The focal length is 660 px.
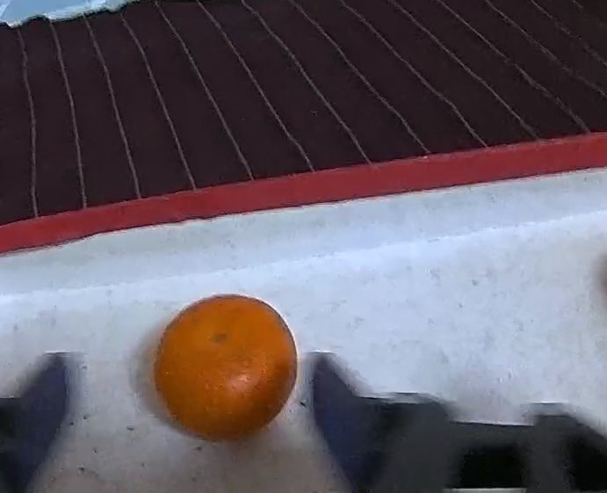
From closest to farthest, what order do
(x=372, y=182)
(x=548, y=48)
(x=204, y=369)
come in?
(x=204, y=369)
(x=372, y=182)
(x=548, y=48)

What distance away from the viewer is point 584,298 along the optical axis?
212mm

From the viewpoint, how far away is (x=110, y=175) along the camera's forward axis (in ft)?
0.97

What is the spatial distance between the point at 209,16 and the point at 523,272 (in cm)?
26.4

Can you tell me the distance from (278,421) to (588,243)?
0.13 metres

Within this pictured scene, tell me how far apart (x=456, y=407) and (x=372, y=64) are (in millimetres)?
198

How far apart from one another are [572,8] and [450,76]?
108 mm

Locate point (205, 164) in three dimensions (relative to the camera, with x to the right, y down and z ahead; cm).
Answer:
(-4.4, -3.7, 29.3)

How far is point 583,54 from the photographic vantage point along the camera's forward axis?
0.32 meters

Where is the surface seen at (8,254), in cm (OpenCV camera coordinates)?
(-10.9, 0.4, 22.7)

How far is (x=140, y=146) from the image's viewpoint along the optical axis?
310 mm

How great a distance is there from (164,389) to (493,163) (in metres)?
0.13

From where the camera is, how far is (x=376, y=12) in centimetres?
36.8

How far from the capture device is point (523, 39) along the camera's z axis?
0.33 metres

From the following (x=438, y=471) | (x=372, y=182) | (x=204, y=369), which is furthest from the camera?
(x=372, y=182)

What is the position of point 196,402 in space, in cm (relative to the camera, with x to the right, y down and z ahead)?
(-2.9, 4.5, 18.1)

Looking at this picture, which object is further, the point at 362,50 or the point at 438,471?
the point at 362,50

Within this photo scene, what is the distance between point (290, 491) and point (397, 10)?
28.3 cm

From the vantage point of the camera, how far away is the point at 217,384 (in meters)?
0.18

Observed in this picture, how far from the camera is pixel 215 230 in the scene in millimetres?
230

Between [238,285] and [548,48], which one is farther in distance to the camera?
[548,48]

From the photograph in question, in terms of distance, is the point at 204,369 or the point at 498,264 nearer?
the point at 204,369

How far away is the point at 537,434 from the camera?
0.302ft
